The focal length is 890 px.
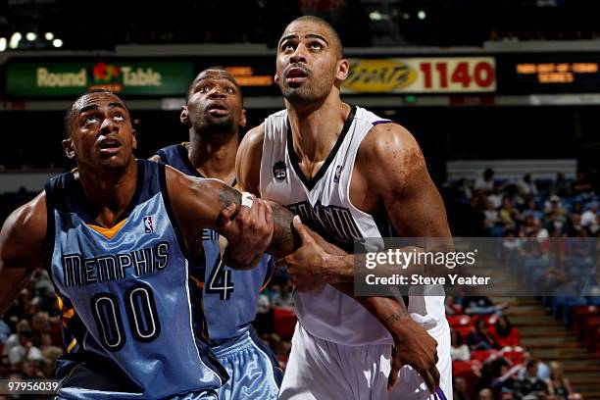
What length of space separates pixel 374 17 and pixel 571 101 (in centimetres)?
387

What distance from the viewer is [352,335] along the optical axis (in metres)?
3.67

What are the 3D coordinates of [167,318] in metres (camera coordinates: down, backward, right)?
(0.42, -3.21, -0.48)

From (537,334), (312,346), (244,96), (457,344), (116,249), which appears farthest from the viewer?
(244,96)

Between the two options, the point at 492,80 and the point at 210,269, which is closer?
the point at 210,269

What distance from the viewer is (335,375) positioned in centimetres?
368

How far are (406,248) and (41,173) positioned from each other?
14404 mm

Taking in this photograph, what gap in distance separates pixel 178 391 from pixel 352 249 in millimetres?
950

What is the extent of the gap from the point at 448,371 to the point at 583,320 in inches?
346

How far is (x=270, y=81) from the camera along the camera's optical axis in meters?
15.1

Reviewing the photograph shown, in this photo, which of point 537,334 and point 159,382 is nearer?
point 159,382

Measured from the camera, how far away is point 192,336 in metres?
3.30

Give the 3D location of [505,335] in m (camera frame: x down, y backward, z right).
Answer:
(1.61, -10.61, 2.44)

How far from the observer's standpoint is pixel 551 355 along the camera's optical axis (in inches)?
479

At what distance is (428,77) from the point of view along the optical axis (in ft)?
50.2

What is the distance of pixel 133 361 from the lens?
10.4ft

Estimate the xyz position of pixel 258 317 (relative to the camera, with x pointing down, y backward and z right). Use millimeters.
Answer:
(1349, -10273, -480)

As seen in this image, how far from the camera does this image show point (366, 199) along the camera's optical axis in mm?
3639

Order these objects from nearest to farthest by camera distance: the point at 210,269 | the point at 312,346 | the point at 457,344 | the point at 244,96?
the point at 312,346
the point at 210,269
the point at 457,344
the point at 244,96

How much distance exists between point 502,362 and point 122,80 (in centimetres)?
829

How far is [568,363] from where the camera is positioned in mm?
11820

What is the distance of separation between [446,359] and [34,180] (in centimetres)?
1430

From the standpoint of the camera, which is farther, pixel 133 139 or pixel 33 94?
pixel 33 94
